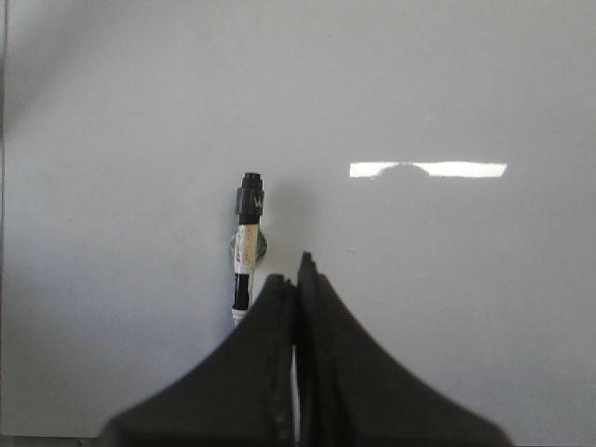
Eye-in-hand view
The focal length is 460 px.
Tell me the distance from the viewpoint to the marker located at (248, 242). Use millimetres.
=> Around 362 millimetres
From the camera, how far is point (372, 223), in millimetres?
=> Around 377 millimetres
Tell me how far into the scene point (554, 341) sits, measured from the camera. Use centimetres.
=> Around 36.7 centimetres
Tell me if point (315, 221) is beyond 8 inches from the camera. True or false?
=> True
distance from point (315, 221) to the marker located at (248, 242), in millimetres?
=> Around 59 millimetres
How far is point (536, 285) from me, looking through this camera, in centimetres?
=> Around 36.8 centimetres
